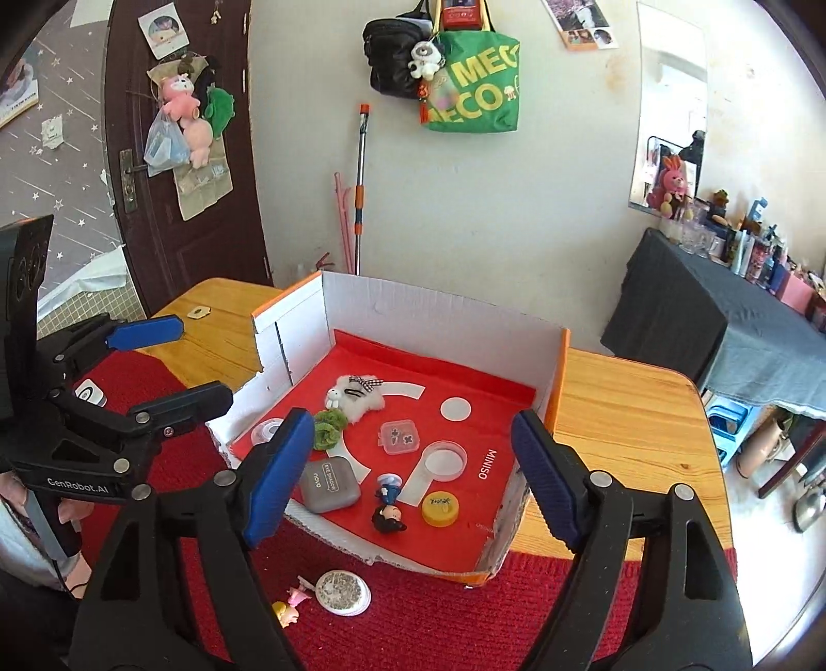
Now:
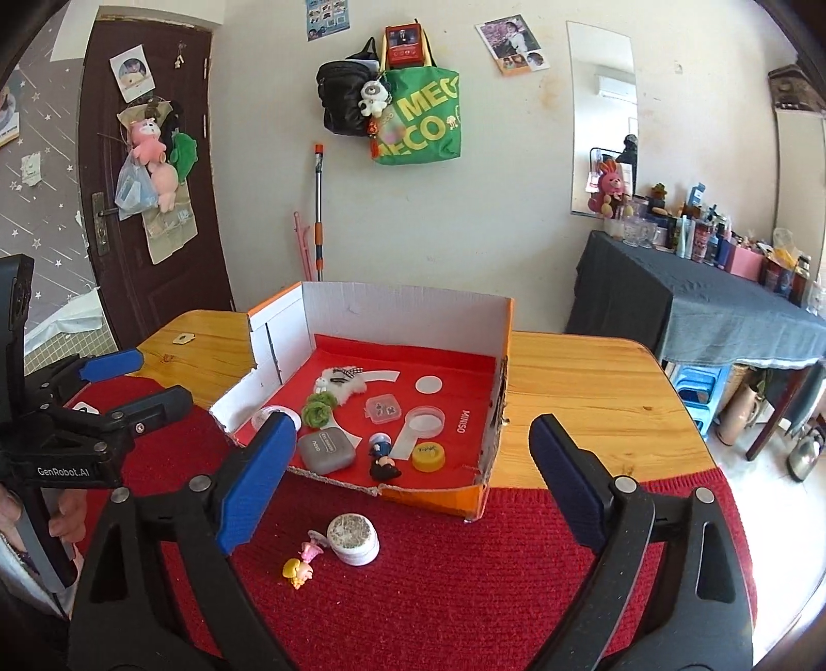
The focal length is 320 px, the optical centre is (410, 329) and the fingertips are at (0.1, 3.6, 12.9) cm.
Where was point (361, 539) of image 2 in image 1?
[350, 602]
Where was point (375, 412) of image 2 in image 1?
[390, 440]
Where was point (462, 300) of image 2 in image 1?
[506, 319]
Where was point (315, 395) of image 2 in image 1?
[324, 411]
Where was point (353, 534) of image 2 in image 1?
[342, 595]
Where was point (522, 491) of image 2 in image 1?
[535, 558]
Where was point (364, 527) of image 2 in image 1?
[355, 590]
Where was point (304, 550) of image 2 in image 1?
[291, 596]
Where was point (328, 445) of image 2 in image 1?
[330, 481]
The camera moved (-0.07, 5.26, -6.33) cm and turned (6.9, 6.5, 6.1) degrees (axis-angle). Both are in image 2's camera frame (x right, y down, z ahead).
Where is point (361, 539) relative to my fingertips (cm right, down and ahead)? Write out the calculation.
Match in image 1: (350, 602)
Lens distortion: too large to triangulate
Depth by eye ≈ 18.5 cm
Right of the camera ≈ -3.4 cm
Down from the camera ≈ 14.6 cm
From the fingertips = (right, down, depth) - fingertips = (-3.4, 14.6, 18.5) - (0.1, 3.6, 12.9) = (-3.5, 11.0, 5.6) cm
Between the fingers? no
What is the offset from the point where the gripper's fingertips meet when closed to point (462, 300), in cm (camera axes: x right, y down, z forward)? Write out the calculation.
Match in image 1: (506, 319)
Lens distortion: small
With the camera's turn undone = (506, 319) rotated by (-6.9, -6.5, -6.1) degrees = (468, 349)
Parallax in y = 349 - 300 = 49 px
Pixels from centre = 349 - 329 = 20 px
Depth = (focal length * move down - pixels from centre * move ahead) / parallax = (320 * 5.26 - 20 * (-6.33)) / 49 = (1683.2 - (-126.6)) / 49 = 1809.8 / 49 = 36.9 cm
Right of the camera = (x - centre x) * depth / focal length = (462 - 410) * 36.9 / 320 = 6.0 cm
Down from the camera = (y - centre y) * depth / focal length = (300 - 329) * 36.9 / 320 = -3.3 cm
From the fingertips = (right, down, depth) - fingertips = (6.0, -3.3, 36.9) - (0.1, 3.6, 12.9) = (5.9, -6.9, 24.0) cm
Between the fingers? no
